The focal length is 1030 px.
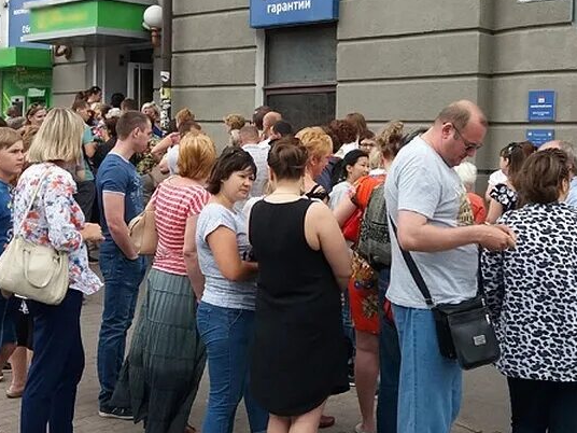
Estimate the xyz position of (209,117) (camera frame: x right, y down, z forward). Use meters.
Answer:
(-1.17, -1.46, 15.21)

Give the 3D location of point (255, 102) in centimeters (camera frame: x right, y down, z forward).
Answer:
(-46, -160, 1451)

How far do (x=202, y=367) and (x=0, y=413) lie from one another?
1.63 metres

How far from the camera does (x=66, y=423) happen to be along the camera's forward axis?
5.17m

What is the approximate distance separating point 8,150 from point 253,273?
157 centimetres

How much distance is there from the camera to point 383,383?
5277 mm

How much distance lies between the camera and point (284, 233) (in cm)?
427

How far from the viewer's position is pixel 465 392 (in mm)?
7044

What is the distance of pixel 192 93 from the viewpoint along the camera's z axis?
50.7 ft

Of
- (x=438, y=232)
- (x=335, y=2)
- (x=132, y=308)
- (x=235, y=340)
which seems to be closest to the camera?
(x=438, y=232)

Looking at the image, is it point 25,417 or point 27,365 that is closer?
point 25,417

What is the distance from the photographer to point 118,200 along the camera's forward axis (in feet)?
19.6

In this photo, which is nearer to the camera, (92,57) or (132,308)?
(132,308)

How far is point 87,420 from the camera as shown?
20.0 ft

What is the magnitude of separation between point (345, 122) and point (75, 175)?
313cm

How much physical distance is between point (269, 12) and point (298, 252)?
10143mm

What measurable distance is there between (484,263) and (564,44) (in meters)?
6.98

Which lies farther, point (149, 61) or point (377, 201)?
point (149, 61)

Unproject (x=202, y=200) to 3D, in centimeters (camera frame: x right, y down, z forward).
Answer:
(-43, -8, 515)

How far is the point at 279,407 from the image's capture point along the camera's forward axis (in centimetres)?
435

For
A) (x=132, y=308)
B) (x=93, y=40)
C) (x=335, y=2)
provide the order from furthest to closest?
(x=93, y=40) > (x=335, y=2) > (x=132, y=308)

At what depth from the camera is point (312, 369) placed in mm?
4346

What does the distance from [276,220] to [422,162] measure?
660 millimetres
